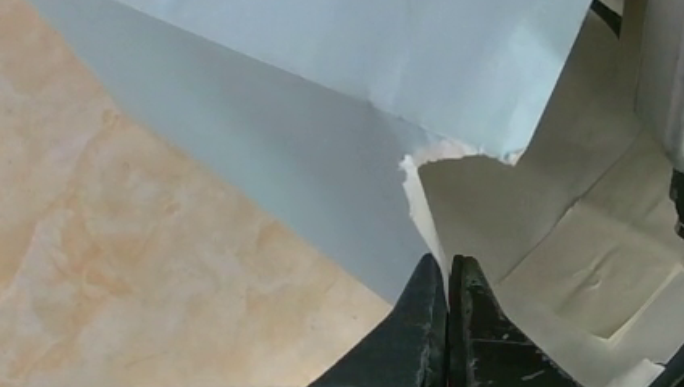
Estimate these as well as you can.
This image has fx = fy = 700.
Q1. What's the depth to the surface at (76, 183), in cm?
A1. 35.2

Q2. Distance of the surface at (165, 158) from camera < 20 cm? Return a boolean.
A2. False

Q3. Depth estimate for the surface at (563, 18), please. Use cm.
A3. 10.1

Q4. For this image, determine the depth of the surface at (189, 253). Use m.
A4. 0.354

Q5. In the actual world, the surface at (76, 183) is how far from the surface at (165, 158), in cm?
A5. 4.1

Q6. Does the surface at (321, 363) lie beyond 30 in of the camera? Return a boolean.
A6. False

